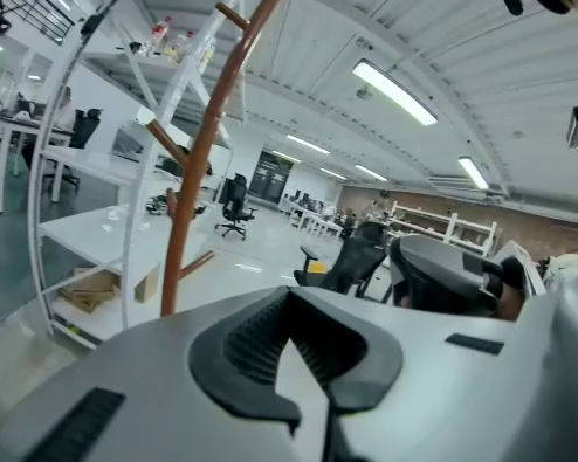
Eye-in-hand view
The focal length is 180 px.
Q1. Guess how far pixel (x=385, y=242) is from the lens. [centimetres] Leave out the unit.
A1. 113.5

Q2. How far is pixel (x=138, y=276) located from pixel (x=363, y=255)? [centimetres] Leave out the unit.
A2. 126.7

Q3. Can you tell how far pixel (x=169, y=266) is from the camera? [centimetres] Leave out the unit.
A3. 26.7

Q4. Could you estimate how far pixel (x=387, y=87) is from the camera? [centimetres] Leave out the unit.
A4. 121.6

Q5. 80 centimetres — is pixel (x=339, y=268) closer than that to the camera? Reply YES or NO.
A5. NO

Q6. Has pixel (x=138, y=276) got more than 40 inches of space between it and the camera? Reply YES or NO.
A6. NO

